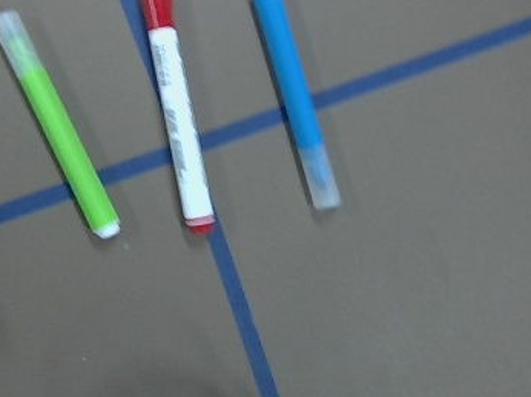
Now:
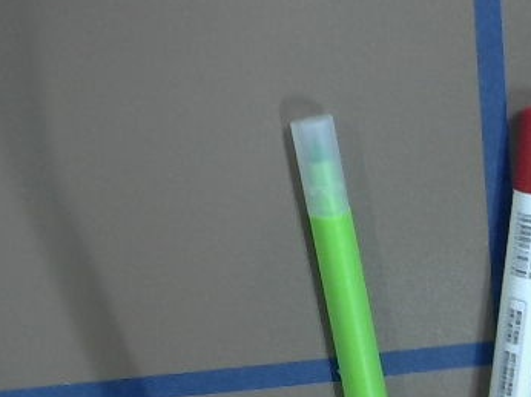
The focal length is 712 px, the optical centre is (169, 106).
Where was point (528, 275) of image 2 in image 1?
[168, 82]
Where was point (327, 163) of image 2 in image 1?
[18, 38]
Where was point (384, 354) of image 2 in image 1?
[101, 170]
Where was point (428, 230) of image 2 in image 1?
[106, 77]
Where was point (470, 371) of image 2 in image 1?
[164, 169]
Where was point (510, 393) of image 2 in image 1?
[184, 168]
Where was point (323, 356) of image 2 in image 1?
[59, 180]
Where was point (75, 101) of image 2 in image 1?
out of view
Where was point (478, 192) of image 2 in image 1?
[131, 45]
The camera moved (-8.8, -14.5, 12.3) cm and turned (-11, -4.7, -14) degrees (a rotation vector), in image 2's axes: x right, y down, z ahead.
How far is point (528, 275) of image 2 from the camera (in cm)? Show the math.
In image 1: (168, 82)
Lens distortion: small
Corrected for the turn = (168, 82) rotated by (11, 4.7, 14) degrees = (250, -49)
Shift in y = -49 - 275 = -324 px
Pixels from centre = -49 - 106 = -155 px
Depth = (focal length · move down - pixels from centre · move ahead) / shift = (712 · (-14.5) - (-155) · 12.3) / (-324) = (-10324 - (-1906.5)) / (-324) = -8417.5 / (-324) = 26.0 cm
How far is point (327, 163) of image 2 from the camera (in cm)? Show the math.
In image 1: (18, 38)
Lens distortion: small
Corrected for the turn = (18, 38) rotated by (11, 4.7, 14) degrees = (111, -130)
Shift in y = -130 - 163 = -293 px
Pixels from centre = -130 - 106 = -236 px
Depth = (focal length · move down - pixels from centre · move ahead) / shift = (712 · (-14.5) - (-236) · 12.3) / (-293) = (-10324 - (-2902.8)) / (-293) = -7421.2 / (-293) = 25.3 cm
